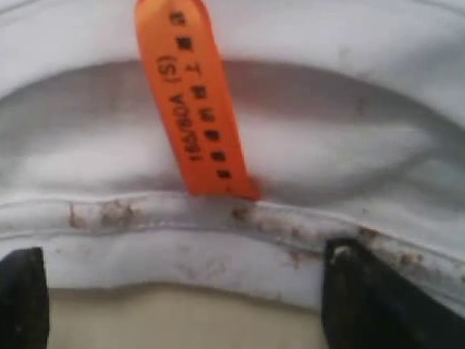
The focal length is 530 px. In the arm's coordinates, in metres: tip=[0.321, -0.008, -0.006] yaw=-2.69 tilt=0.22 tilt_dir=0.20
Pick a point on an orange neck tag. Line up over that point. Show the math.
Orange neck tag: pixel (195, 101)
Spot straight below the gripper: (193, 263)
Error right in the picture ≈ 0.003 m
Error up in the picture ≈ 0.042 m
Picture right, in the arm's axes = (cos(yaw), sin(yaw)) = (cos(-2.69), sin(-2.69)) = (-0.900, -0.436)
Picture up, in the arm's axes = (-sin(yaw), cos(yaw)) = (0.436, -0.900)
Move = error right · picture right + error up · picture up = 0.003 · (-0.900, -0.436) + 0.042 · (0.436, -0.900) = (0.016, -0.039) m
New position = tip + move = (0.321, -0.008) + (0.016, -0.039) = (0.337, -0.047) m
Length of the move = √(0.016² + (-0.039)²) = 0.042 m
Lined up already (within 0.02 m)? 0.042 ≥ 0.02, so no
